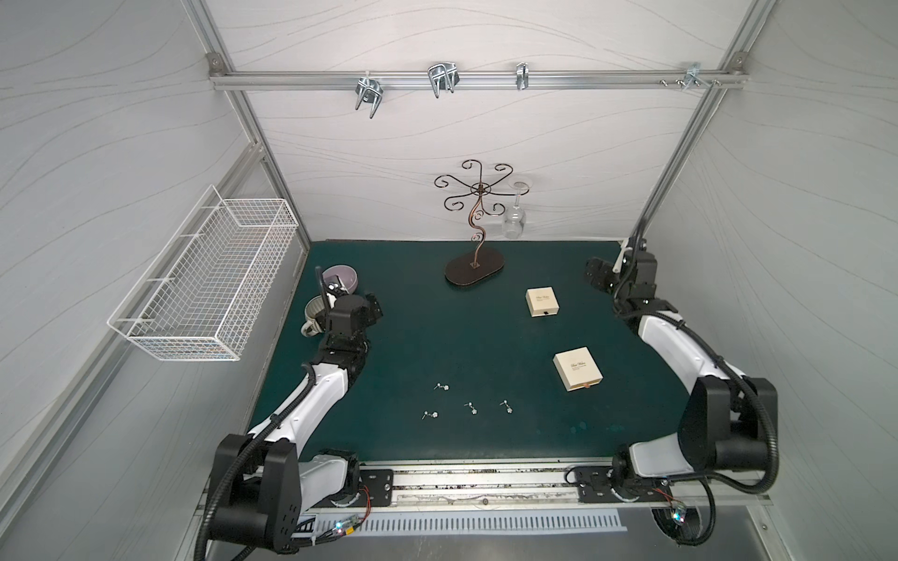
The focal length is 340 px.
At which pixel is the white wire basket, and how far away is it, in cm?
(245, 247), 78.3 cm
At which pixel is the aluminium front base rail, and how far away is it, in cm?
(542, 486), 76.7 cm
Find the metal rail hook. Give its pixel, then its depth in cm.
(522, 78), 80.7 cm
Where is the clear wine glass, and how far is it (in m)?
(515, 218), 0.983 m
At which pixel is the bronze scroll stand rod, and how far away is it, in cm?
(483, 238), 107.3 cm
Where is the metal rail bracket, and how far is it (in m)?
(693, 75), 0.787 m
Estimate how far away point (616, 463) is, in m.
0.687
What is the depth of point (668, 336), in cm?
56.4
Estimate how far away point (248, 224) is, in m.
0.825
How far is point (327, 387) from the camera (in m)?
0.551
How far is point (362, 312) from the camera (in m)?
0.667
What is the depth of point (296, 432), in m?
0.457
